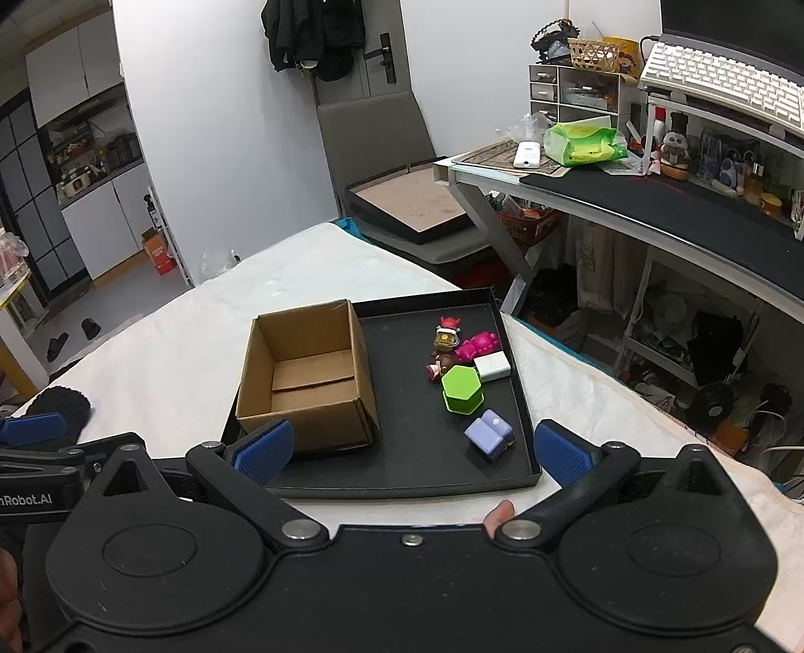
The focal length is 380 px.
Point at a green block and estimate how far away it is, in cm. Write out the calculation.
Pixel: (462, 382)
Endpoints: (456, 366), (467, 415)
Size in the image = √((467 − 456)² + (415 − 366)²) = 50 px
Actual size ≈ 6.7 cm
Distance from the camera = focal length × actual size ÷ size in the image = 380 × 6.7 ÷ 50 = 50.9 cm
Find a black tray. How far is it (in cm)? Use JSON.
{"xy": [420, 454], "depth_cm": 45.3}
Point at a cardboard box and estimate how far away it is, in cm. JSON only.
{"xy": [305, 370], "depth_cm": 56.7}
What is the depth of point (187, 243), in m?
1.561
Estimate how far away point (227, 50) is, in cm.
121.0
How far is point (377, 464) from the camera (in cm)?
44.8
